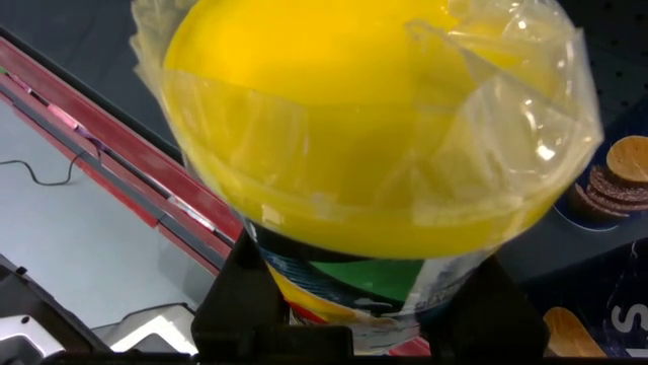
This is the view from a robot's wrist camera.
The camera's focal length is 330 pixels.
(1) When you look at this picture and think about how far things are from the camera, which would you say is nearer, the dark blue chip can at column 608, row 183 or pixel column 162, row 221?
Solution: The dark blue chip can at column 608, row 183.
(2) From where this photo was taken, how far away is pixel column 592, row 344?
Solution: 14.9 cm.
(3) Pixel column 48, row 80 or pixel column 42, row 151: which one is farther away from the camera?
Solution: Pixel column 42, row 151.
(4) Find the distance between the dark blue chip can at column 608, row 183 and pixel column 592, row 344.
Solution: 14.4 cm.
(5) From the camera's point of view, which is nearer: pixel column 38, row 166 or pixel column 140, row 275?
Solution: Pixel column 140, row 275.
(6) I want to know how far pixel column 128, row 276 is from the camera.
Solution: 110.7 cm.
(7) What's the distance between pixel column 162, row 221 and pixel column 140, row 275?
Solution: 19.0 cm.
